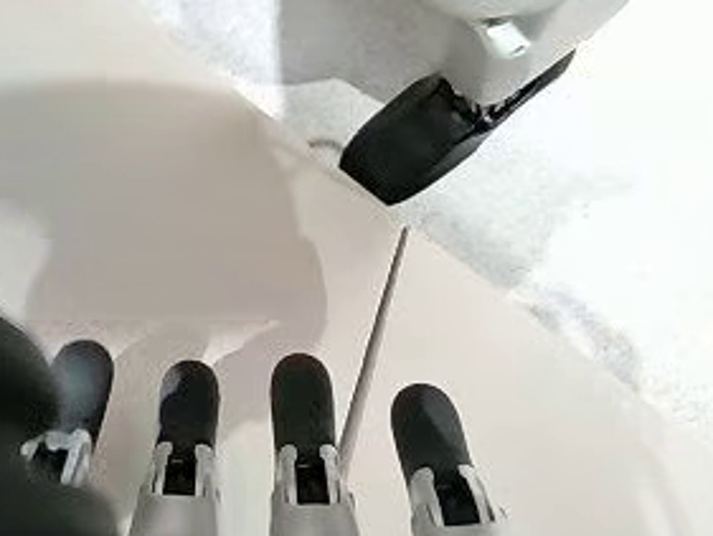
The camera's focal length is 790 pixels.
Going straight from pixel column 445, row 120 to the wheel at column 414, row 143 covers 24 millimeters.
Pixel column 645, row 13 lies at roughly 594 millimeters from the camera.
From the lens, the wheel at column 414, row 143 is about 553 millimeters away.
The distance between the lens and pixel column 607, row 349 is 628 millimeters.
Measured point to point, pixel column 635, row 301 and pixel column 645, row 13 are 200 millimeters apart.
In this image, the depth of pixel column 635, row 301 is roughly 620 millimeters.
